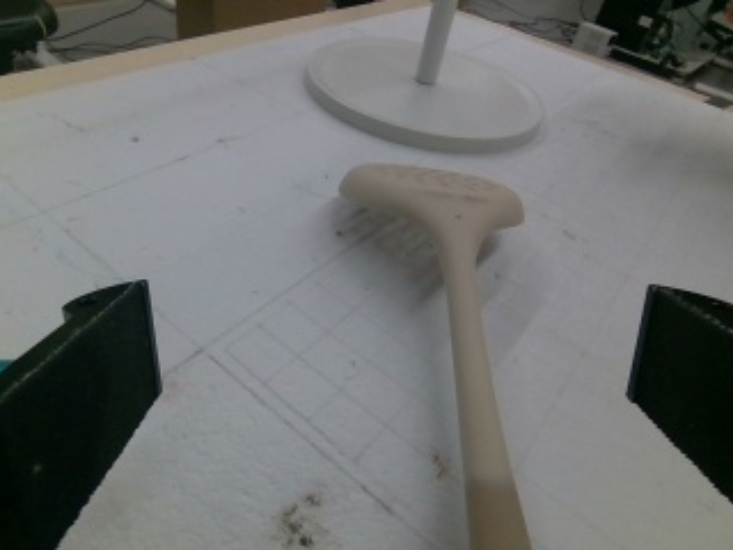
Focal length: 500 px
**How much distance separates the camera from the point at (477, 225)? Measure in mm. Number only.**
235

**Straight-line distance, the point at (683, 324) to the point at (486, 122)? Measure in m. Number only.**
0.342

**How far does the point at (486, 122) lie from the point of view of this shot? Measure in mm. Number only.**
400

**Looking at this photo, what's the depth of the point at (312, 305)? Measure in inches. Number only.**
9.4

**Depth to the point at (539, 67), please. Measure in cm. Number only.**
56.0

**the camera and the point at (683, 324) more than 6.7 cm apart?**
Yes

